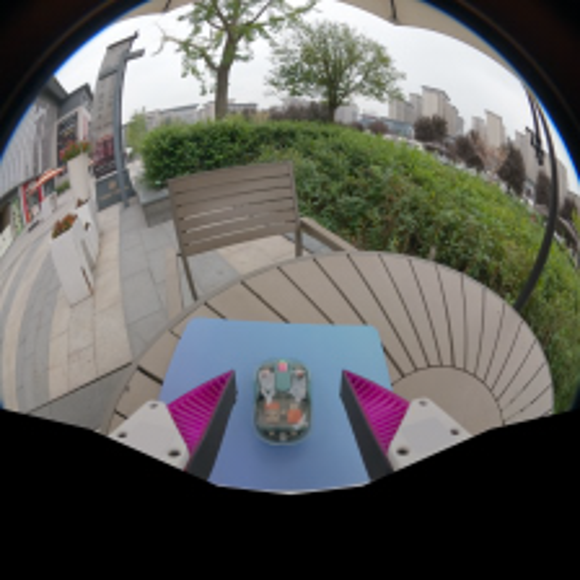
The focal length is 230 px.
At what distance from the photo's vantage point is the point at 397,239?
158.0 cm

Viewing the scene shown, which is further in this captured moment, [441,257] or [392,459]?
[441,257]

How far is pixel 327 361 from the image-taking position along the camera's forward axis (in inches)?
10.14

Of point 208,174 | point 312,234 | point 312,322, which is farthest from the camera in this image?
point 312,234

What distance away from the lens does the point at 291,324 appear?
300mm

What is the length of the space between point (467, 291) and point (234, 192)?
2.545ft

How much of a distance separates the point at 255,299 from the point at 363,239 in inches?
66.19

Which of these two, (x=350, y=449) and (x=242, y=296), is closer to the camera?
(x=350, y=449)

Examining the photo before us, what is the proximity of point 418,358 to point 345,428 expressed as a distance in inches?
5.67

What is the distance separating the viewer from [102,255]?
1867 mm

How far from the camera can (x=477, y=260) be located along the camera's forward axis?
105.2cm

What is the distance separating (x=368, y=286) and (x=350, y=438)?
26.1 centimetres

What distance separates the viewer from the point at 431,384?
23.0 centimetres

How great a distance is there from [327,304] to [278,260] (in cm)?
150.9

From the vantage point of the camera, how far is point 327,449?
17.6cm

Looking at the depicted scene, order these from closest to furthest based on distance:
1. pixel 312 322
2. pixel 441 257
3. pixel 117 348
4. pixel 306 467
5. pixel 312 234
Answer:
pixel 306 467 < pixel 312 322 < pixel 312 234 < pixel 117 348 < pixel 441 257

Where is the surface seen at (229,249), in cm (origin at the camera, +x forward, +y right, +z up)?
(190.4, -53.1, 34.1)

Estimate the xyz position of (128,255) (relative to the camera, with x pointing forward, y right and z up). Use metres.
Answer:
(1.831, -1.632, 0.343)

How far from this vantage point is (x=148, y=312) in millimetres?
1279

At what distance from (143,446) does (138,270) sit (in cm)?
201.7

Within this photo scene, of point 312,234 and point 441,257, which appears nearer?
point 312,234

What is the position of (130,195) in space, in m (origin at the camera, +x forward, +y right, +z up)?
(3.418, -3.225, 1.893)

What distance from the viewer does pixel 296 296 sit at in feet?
1.160
